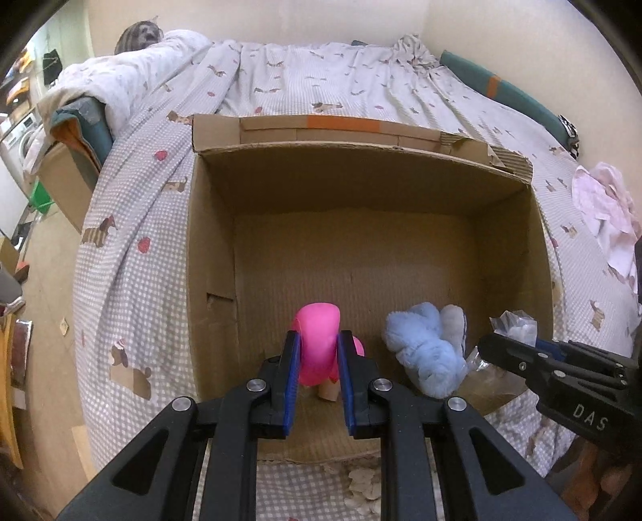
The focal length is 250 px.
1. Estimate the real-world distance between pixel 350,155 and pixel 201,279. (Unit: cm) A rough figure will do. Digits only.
12
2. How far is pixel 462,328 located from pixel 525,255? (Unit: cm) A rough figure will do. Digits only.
10
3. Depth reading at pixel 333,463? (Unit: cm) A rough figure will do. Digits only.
15
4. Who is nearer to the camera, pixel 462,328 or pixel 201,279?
pixel 201,279
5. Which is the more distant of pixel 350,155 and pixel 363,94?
pixel 363,94
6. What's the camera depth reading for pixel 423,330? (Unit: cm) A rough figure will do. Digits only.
19
